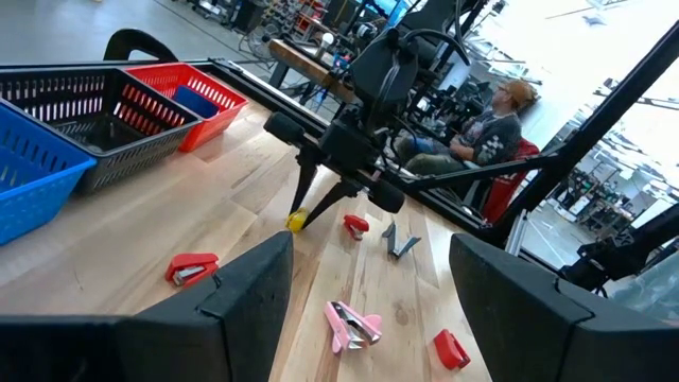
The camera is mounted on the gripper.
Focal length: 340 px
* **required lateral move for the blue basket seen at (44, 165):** Left
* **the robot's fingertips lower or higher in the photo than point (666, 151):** Lower
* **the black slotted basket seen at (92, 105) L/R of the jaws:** Left
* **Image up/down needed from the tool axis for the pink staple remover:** Down
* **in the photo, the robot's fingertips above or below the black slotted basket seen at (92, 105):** Below
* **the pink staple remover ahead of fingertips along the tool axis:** 16.0 centimetres
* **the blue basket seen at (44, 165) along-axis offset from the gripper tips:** 14.6 centimetres
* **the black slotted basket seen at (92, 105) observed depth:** 36.4 centimetres
